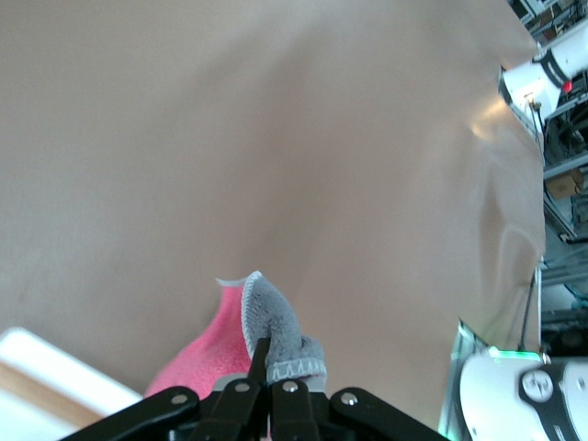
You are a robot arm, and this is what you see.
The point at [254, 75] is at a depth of 54 centimetres.
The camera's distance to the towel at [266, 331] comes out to 16 centimetres.
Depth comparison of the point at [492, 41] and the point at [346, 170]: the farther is the point at [492, 41].
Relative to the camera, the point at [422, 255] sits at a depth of 62 centimetres.
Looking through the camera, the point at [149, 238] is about 37 centimetres away.
